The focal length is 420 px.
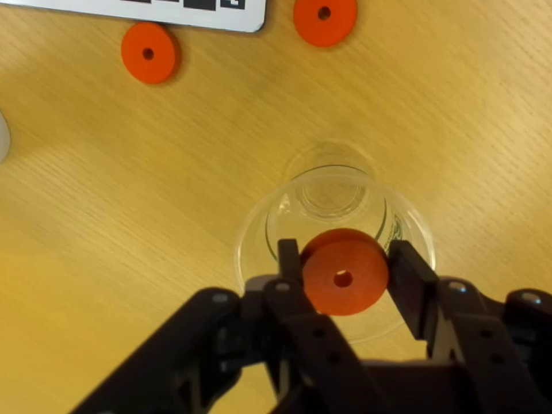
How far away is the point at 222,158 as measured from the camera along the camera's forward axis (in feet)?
0.987

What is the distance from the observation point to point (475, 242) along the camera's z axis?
0.307 m

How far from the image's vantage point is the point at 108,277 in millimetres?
355

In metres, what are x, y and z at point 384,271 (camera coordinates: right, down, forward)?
(0.043, 0.026, 0.169)

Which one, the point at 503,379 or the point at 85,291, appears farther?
the point at 85,291

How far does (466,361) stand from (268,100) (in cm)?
22.3

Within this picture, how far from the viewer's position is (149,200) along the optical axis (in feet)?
1.054

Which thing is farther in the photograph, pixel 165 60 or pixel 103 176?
pixel 103 176

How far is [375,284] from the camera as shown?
171 millimetres

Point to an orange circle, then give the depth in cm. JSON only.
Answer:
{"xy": [342, 299], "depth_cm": 17.4}

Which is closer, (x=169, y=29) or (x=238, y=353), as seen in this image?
(x=238, y=353)

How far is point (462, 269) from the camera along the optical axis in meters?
0.317

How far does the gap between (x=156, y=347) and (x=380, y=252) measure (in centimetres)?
10.0

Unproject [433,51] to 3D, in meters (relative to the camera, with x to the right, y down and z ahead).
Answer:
(0.096, -0.094, 0.258)

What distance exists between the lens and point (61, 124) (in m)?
0.303

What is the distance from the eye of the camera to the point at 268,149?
29.4cm

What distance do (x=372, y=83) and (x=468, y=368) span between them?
0.216 metres

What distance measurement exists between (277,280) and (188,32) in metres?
0.202
